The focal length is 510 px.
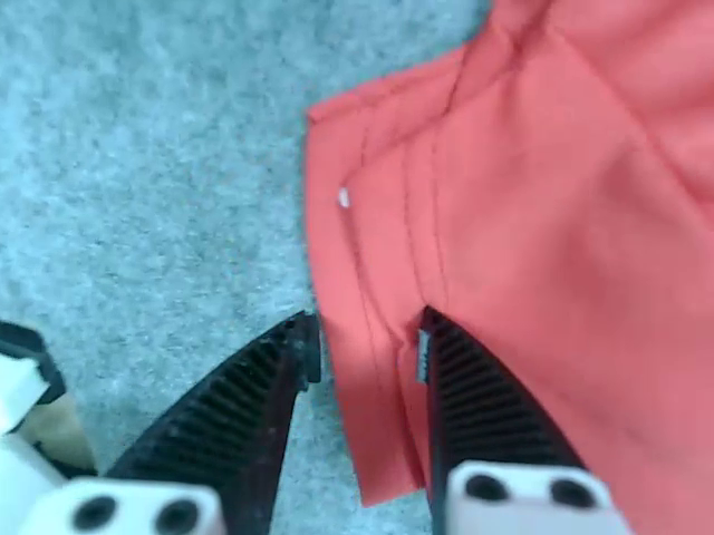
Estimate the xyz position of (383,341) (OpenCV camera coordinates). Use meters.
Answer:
(0.008, 0.019, 0.122)

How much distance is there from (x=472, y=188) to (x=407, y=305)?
0.030 m

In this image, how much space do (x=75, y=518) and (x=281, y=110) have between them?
0.077 meters

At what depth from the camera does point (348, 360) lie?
0.124 meters

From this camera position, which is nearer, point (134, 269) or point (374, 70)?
point (374, 70)

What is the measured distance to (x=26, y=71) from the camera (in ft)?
0.326

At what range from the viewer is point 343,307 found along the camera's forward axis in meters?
0.119

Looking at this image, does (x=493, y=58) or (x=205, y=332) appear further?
(x=205, y=332)

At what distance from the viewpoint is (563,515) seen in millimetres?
70

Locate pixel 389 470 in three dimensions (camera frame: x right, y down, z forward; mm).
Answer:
(10, 57, 138)

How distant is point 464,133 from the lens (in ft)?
0.333

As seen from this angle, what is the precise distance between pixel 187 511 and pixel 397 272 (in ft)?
0.205

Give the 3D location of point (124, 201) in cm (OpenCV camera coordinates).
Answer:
(-5.0, -1.3, 11.2)

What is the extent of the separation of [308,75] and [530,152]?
46 millimetres

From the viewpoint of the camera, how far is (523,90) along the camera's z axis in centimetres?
9.7

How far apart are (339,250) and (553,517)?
66mm

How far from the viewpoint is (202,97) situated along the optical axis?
0.101m

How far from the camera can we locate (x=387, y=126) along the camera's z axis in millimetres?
102

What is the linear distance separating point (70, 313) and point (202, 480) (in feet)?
0.223

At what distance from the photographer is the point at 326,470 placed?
14.8 cm
